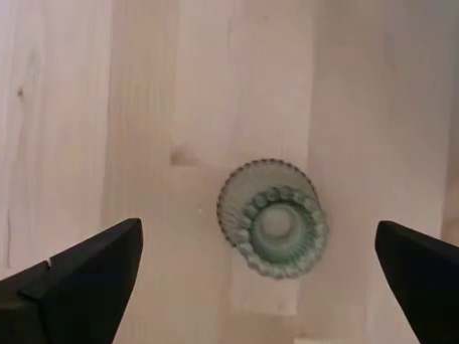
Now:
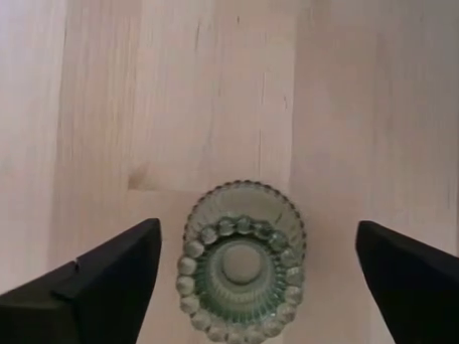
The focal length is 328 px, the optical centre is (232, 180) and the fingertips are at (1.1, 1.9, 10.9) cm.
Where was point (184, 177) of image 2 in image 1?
[217, 155]
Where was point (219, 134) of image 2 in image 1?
[246, 118]
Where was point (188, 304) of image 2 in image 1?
[246, 248]
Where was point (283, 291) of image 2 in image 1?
[309, 243]
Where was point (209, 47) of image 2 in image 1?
[239, 43]
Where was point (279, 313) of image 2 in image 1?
[309, 258]
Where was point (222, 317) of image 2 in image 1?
[264, 261]
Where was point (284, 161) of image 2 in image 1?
[302, 143]
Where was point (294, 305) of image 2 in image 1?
[318, 255]
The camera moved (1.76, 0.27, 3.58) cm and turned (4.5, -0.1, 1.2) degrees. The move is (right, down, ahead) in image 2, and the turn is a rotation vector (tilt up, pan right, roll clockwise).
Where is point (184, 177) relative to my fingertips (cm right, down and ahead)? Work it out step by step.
Same point in image 1: (217, 155)
Lens distortion: small
With the camera's turn undone = (217, 155) rotated by (-4.5, 0.1, -1.2) degrees = (217, 181)
Shift in x = 217 - 184 = 33 px
Pixels from centre = 217 - 232 = -15 px
Depth = (focal length * move right - pixels from centre * move ahead) / shift = (328 * 1.76 - (-15) * 3.58) / 33 = (577.28 - (-53.7)) / 33 = 630.98 / 33 = 19.1 cm
Right of the camera = (x - centre x) * depth / focal length = (184 - 232) * 19.1 / 328 = -2.8 cm
Down from the camera = (y - centre y) * depth / focal length = (177 - 180) * 19.1 / 328 = -0.2 cm
Offset = (right, down, depth) - fingertips = (-2.8, -0.2, 19.1) - (1.1, 1.9, 10.9) = (-3.9, -2.1, 8.2) cm
Between the fingers? no
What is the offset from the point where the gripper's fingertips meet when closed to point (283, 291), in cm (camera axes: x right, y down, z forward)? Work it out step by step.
Same point in image 1: (309, 243)
Lens distortion: small
With the camera's turn undone = (309, 243) rotated by (-4.5, 0.1, -1.2) degrees = (313, 269)
Shift in x = 313 - 283 = 30 px
Pixels from centre = 313 - 232 = 81 px
Depth = (focal length * move right - pixels from centre * move ahead) / shift = (328 * 1.76 - 81 * 3.58) / 30 = (577.28 - 289.98) / 30 = 287.3 / 30 = 9.6 cm
Right of the camera = (x - centre x) * depth / focal length = (283 - 232) * 9.6 / 328 = 1.5 cm
Down from the camera = (y - centre y) * depth / focal length = (291 - 180) * 9.6 / 328 = 3.2 cm
Offset = (right, down, depth) - fingertips = (1.5, 3.2, 9.6) - (1.1, 1.9, 10.9) = (0.4, 1.3, -1.3) cm
Between the fingers? yes
